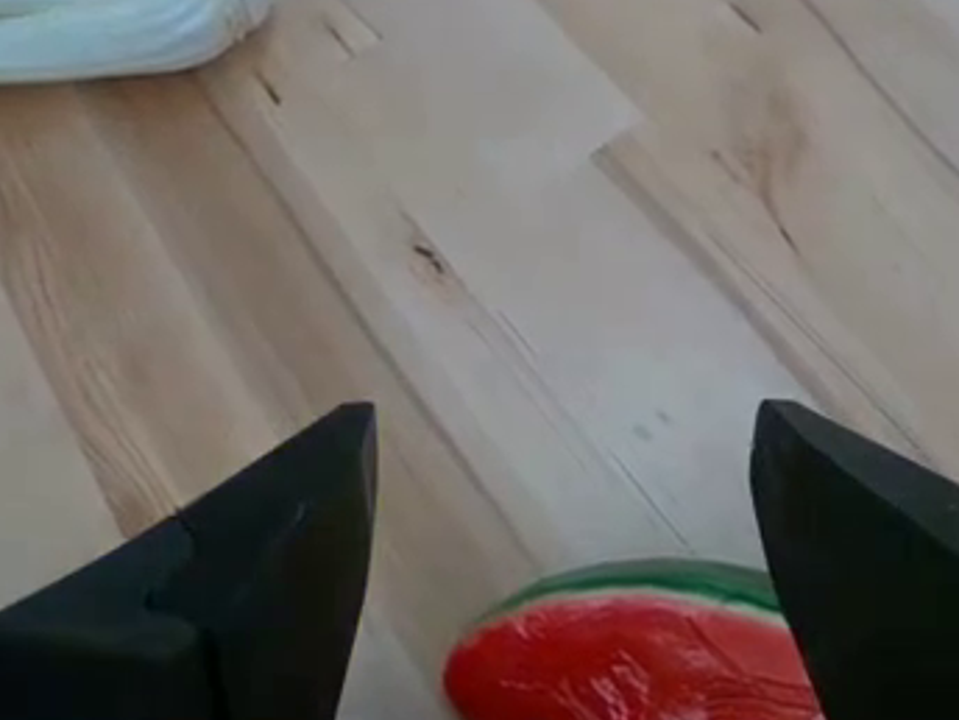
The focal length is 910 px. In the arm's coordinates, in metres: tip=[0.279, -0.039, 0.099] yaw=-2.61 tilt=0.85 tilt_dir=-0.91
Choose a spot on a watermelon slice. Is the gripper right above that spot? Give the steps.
Watermelon slice: pixel (656, 679)
Spot straight below the gripper: (603, 562)
Error right in the picture ~ 0.009 m
Error up in the picture ~ -0.022 m
Picture right, in the arm's axes = (cos(yaw), sin(yaw)) = (cos(-2.61), sin(-2.61)) = (-0.862, -0.507)
Picture up, in the arm's axes = (-sin(yaw), cos(yaw)) = (0.507, -0.862)
Move = error right * picture right + error up * picture up = 0.009 * (-0.862, -0.507) + (-0.022) * (0.507, -0.862) = (-0.019, 0.014) m
Target = tip + move = (0.279, -0.039) + (-0.019, 0.014) = (0.260, -0.025) m
Length of the move = sqrt((-0.019)**2 + 0.014**2) = 0.024 m
Lined up (within 0.02 m)? 0.024 >= 0.02, so no
